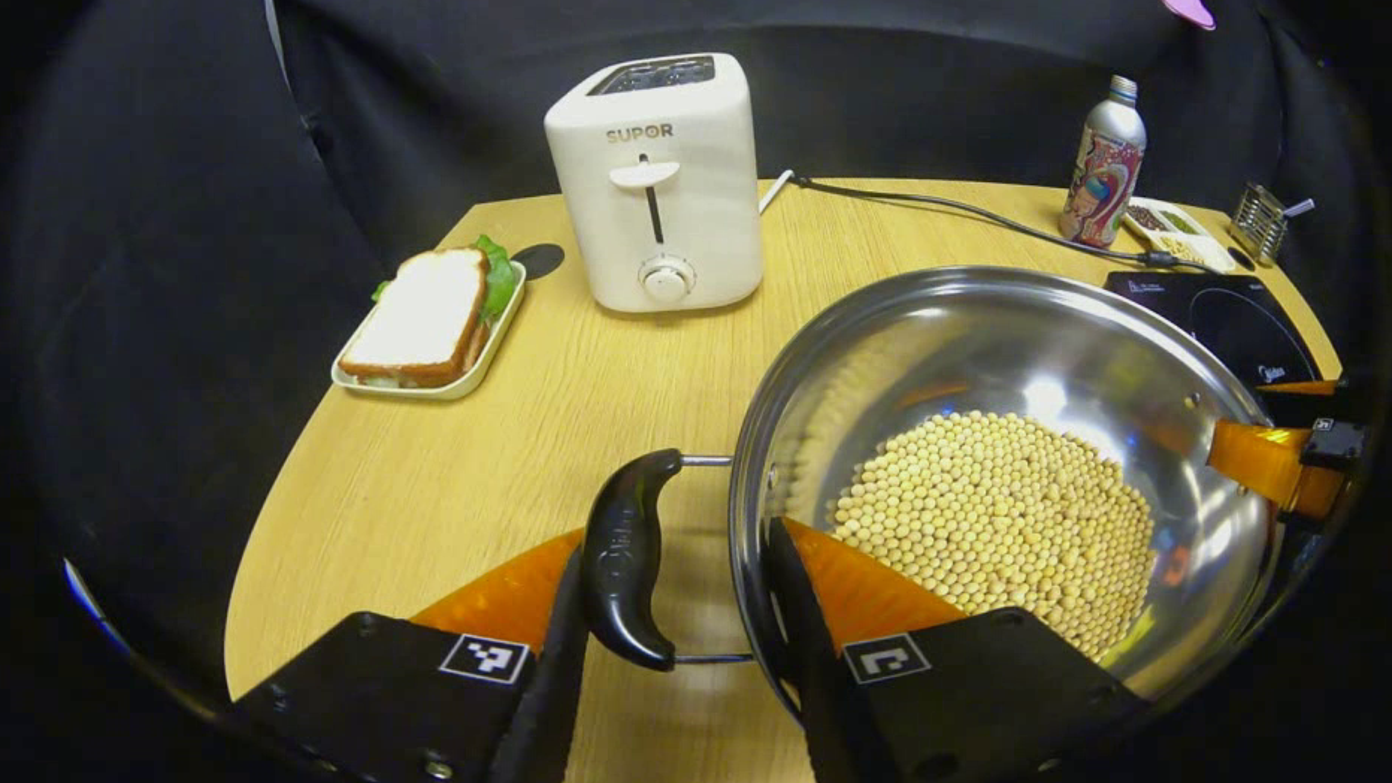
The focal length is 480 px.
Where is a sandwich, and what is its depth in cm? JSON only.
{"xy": [414, 350], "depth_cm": 24.8}
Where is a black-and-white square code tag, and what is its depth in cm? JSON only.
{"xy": [487, 659], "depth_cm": 6.1}
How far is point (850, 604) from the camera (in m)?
0.087
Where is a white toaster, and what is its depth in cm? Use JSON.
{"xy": [647, 129], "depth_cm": 21.5}
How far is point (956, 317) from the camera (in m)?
0.188
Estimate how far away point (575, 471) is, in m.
0.219
